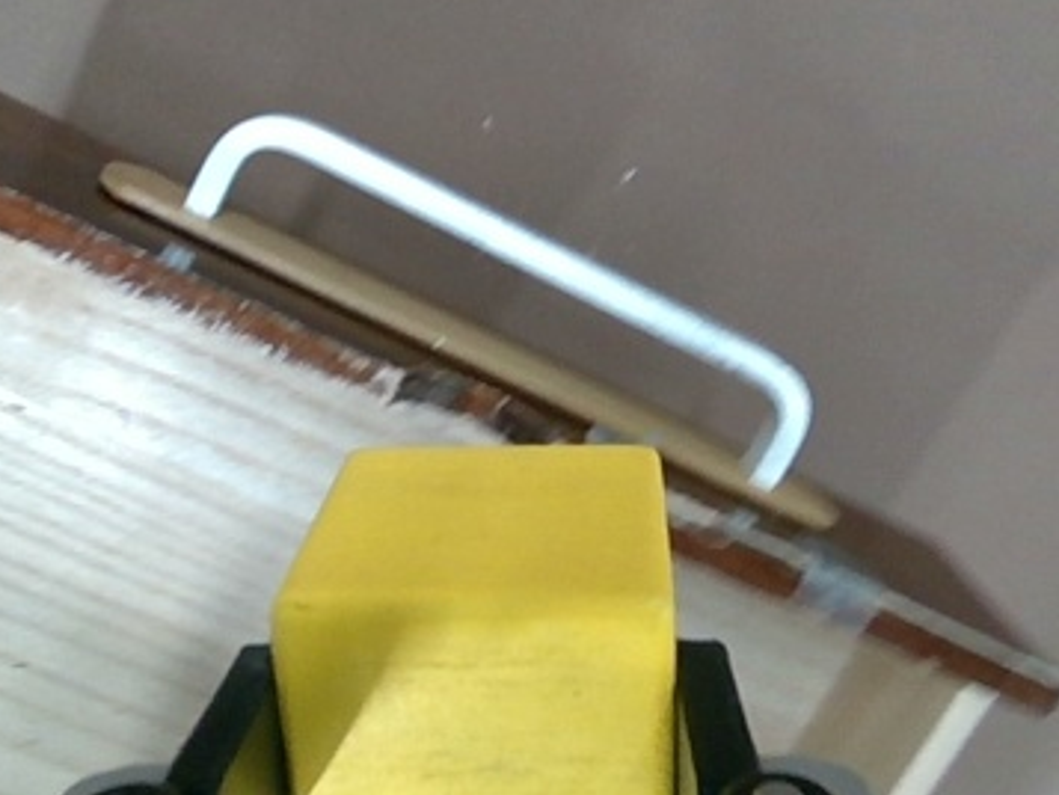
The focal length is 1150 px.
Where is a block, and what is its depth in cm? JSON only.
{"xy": [476, 680], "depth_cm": 14.2}
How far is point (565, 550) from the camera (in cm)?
15.3
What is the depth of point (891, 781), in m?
0.31
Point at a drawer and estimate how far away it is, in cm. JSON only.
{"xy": [45, 517], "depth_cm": 32.1}
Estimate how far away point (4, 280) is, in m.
0.30
